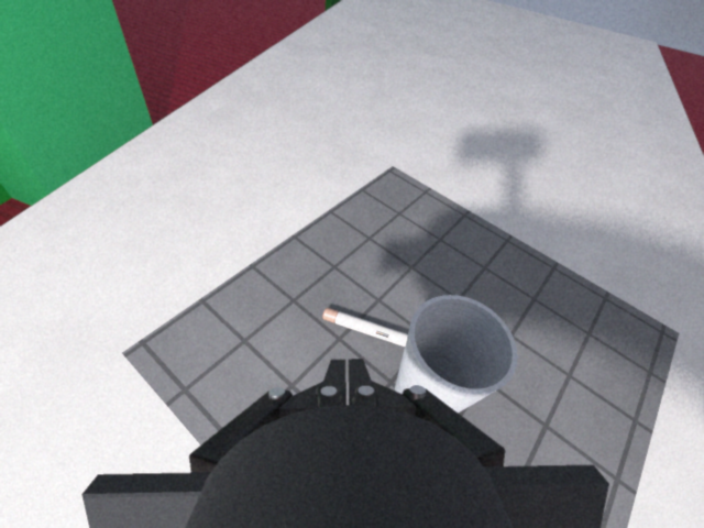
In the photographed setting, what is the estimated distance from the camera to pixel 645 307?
38.0 centimetres

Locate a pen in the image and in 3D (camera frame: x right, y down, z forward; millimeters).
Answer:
(365, 327), at (12, 54, 317)

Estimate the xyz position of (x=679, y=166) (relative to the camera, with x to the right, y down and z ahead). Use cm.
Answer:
(49.5, -14.7, 56.5)

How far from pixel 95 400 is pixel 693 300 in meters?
0.56

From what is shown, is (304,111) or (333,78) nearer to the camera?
(304,111)

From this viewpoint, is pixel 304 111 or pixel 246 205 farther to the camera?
pixel 304 111

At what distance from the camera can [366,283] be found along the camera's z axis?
0.36 metres

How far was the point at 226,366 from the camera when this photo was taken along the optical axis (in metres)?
0.29

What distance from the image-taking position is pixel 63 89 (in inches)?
47.84

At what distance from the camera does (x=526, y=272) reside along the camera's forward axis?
0.39m

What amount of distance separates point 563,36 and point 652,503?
985mm

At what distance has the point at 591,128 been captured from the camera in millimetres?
611

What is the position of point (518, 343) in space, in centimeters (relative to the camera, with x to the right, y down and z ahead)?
(14.9, 7.1, 33.5)

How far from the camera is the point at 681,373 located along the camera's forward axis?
335 mm

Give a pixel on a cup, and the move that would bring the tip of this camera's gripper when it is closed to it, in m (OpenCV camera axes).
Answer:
[457,351], offset (0.079, 0.024, 0.139)

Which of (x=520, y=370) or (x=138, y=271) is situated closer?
(x=520, y=370)

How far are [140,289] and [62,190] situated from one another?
0.17m

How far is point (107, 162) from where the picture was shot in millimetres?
428

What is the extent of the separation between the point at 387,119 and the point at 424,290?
1.024 feet
